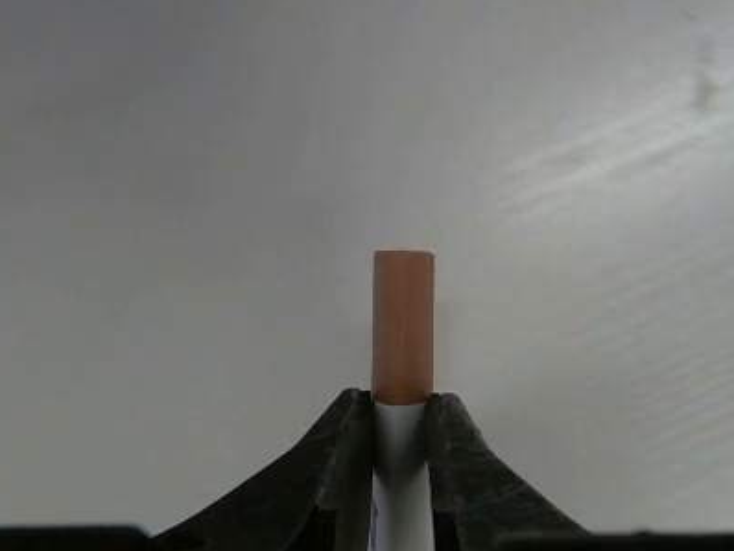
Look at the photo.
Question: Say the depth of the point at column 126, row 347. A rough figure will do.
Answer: 21 cm

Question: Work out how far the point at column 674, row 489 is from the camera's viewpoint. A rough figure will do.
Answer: 17 cm

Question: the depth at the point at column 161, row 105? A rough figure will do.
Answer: 20 cm

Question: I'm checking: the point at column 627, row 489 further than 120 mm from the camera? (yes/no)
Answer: yes

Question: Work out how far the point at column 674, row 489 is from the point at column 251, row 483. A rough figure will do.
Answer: 12 cm

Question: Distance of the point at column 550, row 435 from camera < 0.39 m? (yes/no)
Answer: yes

